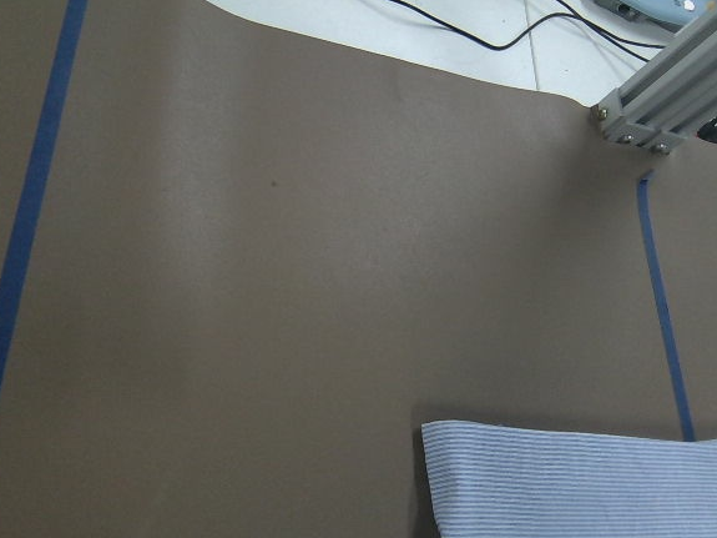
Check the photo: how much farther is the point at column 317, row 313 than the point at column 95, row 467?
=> roughly 0.063 meters
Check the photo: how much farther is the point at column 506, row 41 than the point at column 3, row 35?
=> roughly 0.304 meters
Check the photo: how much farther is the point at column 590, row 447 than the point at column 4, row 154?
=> roughly 0.046 meters
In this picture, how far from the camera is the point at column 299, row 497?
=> roughly 0.277 meters
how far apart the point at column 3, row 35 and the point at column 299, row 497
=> roughly 0.290 meters
